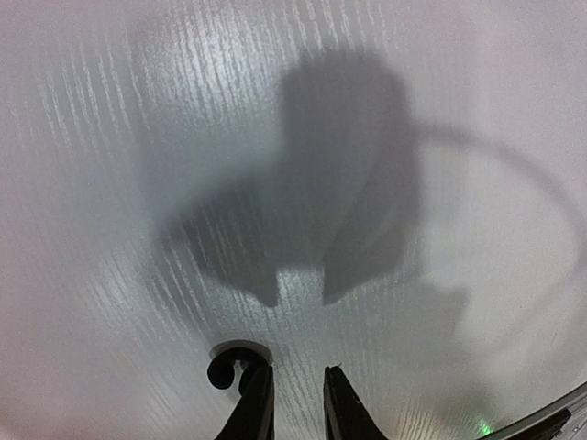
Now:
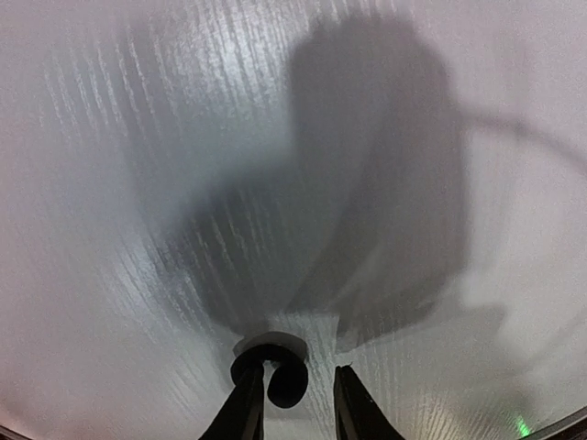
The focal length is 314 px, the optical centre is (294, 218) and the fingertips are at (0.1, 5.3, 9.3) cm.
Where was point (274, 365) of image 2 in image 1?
[243, 366]
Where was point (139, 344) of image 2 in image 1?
[126, 347]
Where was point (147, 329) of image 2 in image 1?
[133, 333]
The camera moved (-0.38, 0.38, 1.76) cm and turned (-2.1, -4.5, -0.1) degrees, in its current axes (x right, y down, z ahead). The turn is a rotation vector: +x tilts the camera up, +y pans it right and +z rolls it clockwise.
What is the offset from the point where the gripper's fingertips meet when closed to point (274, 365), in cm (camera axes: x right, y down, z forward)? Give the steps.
Match in image 1: (243, 366)
Lens distortion: too large to triangulate
Estimated depth ≈ 10.0 cm
Right of the camera ≈ -0.7 cm
Down from the camera ≈ 5.0 cm
From the fingertips = (right, down, depth) − fingertips = (-0.7, 5.0, 10.0) − (0.1, 5.3, 9.3) = (-0.8, -0.3, 0.7) cm
Would closing now pinch that exact spot? maybe
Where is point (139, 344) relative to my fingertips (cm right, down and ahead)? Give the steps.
Match in image 1: (126, 347)
Lens distortion: too large to triangulate
Estimated depth ≈ 10.3 cm
Right of the camera ≈ -5.9 cm
Down from the camera ≈ 4.8 cm
From the fingertips = (right, down, depth) − fingertips = (-5.9, 4.8, 10.3) − (0.1, 5.3, 9.3) = (-6.0, -0.5, 1.0) cm
Would closing now pinch that exact spot? no
